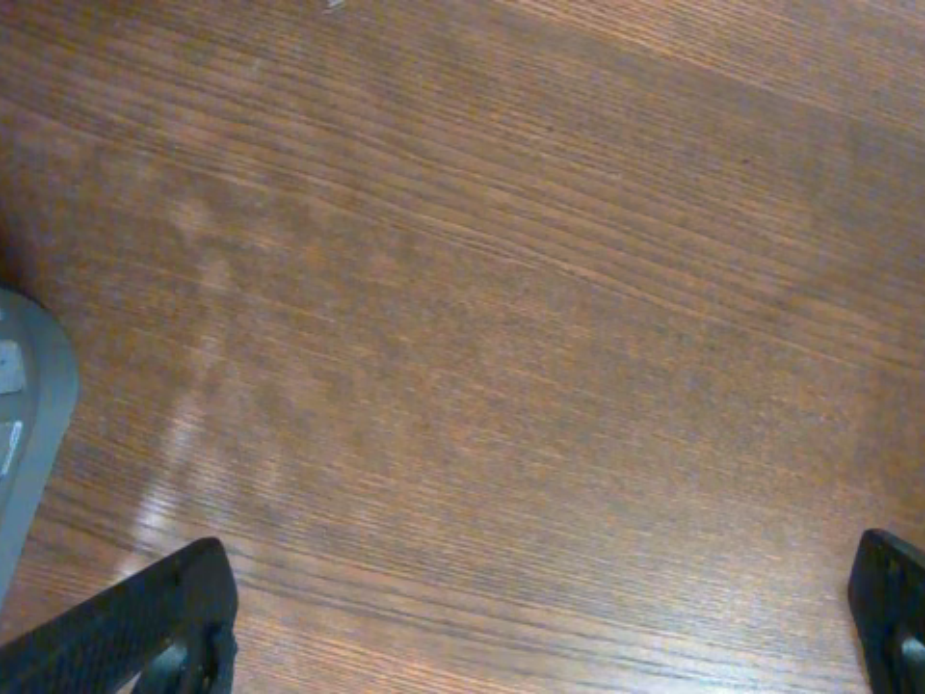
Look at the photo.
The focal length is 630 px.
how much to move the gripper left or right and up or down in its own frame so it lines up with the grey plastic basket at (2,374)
Move the gripper 7.0 inches to the left and 1.0 inches down.
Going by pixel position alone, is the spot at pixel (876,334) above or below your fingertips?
In the picture, the spot at pixel (876,334) is above the fingertips.
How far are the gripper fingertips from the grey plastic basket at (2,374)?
The gap is 8.2 inches.
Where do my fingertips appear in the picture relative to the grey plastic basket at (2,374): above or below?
The fingertips appear below the grey plastic basket at (2,374) in the picture.
